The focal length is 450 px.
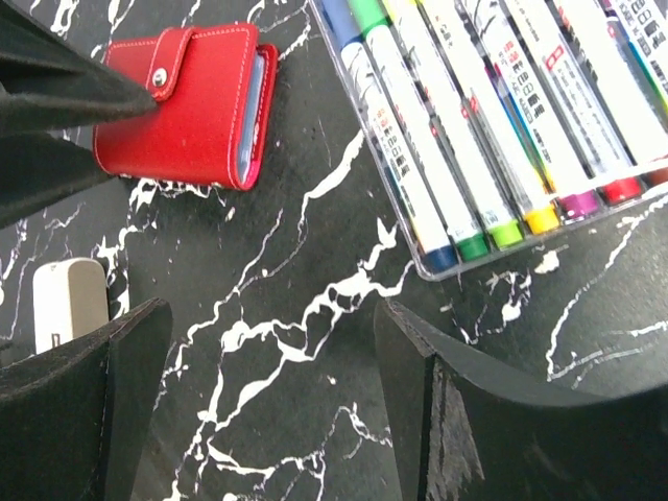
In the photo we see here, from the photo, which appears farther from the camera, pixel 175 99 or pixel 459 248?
pixel 175 99

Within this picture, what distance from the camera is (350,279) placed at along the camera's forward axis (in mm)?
203

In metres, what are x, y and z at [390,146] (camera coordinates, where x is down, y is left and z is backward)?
(-0.041, -0.022, -0.182)

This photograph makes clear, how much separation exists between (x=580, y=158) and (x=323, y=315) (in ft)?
0.386

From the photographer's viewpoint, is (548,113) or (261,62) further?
(261,62)

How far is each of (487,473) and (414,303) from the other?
124mm

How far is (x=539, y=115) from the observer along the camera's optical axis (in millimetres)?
160

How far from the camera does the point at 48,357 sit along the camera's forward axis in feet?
0.292

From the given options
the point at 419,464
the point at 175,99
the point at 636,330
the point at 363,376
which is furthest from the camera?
the point at 175,99

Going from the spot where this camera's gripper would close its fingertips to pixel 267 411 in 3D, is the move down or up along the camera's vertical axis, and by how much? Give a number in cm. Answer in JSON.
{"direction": "down", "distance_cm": 6.0}

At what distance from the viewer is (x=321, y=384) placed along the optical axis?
0.682 feet

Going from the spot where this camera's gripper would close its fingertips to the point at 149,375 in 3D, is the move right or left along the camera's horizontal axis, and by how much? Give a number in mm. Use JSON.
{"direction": "left", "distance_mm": 30}

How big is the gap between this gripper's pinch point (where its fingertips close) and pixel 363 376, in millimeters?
72

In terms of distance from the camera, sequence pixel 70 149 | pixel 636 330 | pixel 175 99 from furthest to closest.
pixel 70 149, pixel 175 99, pixel 636 330

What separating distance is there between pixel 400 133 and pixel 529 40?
0.173ft

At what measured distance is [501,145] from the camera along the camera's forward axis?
16.6cm

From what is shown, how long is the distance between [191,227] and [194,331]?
0.057 metres

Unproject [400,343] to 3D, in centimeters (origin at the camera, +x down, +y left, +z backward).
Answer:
(2.4, -1.6, -11.6)

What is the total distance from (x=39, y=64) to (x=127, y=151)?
0.066 meters

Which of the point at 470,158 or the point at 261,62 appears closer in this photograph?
the point at 470,158

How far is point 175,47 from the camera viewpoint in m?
0.222

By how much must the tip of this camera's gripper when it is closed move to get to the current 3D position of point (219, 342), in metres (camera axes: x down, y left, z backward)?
(0.030, 0.039, -0.086)

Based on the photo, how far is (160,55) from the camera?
22.7 cm

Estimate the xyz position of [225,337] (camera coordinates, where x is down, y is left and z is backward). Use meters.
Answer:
(0.046, 0.057, -0.232)

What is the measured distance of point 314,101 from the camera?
0.699 ft

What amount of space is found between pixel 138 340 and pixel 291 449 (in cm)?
12.7

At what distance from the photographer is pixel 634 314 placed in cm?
15.9
